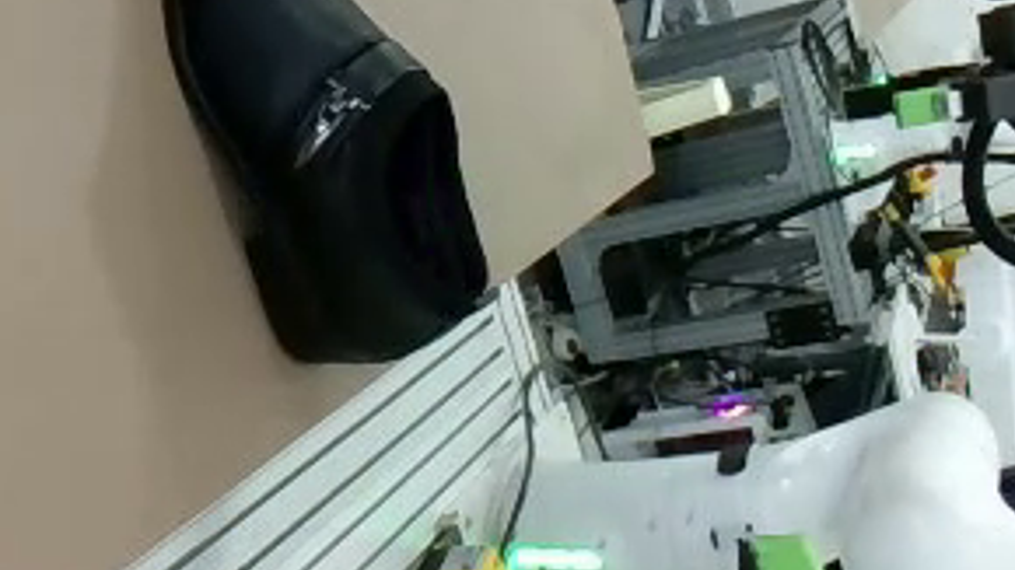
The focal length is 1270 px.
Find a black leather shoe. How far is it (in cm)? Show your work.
Location: (330, 131)
Edges: (205, 128), (405, 53)
Apparent size = √((405 − 205)² + (128 − 53)²) = 214 px
Physical size ≈ 10.0 cm
Distance = focal length × physical size ÷ apparent size = 1270 × 10.0 ÷ 214 = 59.3 cm
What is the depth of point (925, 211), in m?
2.88
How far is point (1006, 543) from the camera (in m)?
0.83
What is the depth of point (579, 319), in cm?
284.0
